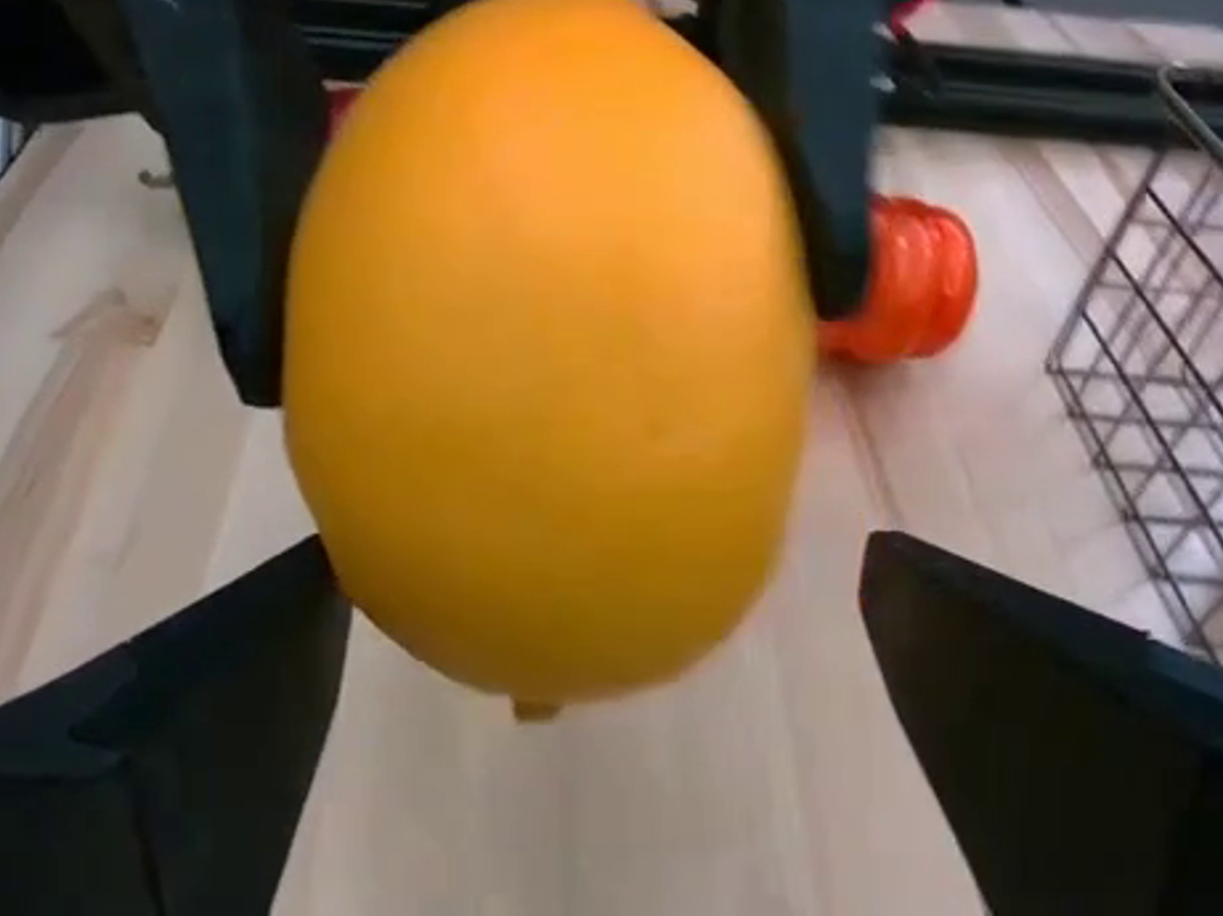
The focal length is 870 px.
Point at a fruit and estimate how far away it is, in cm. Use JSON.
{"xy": [547, 381], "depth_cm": 7.0}
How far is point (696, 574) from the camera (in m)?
0.076
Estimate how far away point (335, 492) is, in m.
0.078
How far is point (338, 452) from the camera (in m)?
0.076
